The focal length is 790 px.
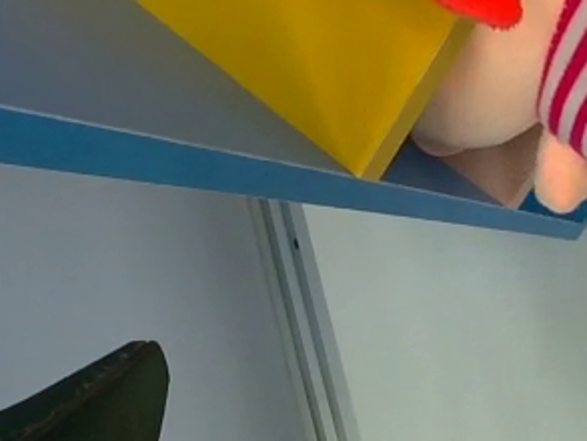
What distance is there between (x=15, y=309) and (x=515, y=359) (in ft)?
0.998

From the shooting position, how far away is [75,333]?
49.1 cm

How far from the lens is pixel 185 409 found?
537mm

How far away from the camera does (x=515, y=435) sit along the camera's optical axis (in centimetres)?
48.4

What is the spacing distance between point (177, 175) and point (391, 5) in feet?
0.310

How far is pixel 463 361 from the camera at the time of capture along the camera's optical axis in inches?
20.05

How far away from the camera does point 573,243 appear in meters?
0.471

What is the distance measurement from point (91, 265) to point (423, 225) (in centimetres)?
22.1

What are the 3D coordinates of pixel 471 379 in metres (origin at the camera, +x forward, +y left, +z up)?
(0.505, -0.118, -0.105)

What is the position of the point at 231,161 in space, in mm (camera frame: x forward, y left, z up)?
(199, 15, 15)

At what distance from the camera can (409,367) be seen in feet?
1.748

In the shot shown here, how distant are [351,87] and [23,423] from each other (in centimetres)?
16.7

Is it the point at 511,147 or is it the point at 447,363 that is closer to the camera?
the point at 511,147

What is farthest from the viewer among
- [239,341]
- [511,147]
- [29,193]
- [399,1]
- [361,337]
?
[239,341]

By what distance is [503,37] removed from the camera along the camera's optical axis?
0.257 m

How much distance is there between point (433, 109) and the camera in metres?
0.287

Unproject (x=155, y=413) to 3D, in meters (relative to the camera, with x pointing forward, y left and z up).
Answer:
(0.145, 0.025, -0.036)

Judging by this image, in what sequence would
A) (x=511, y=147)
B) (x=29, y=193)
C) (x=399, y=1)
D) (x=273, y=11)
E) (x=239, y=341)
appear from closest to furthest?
(x=399, y=1)
(x=273, y=11)
(x=511, y=147)
(x=29, y=193)
(x=239, y=341)

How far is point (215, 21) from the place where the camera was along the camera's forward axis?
0.921 feet

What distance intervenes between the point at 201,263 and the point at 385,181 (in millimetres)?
355

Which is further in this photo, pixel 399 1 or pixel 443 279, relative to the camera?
pixel 443 279

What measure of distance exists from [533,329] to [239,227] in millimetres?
261

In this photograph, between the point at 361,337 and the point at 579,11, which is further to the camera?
the point at 361,337
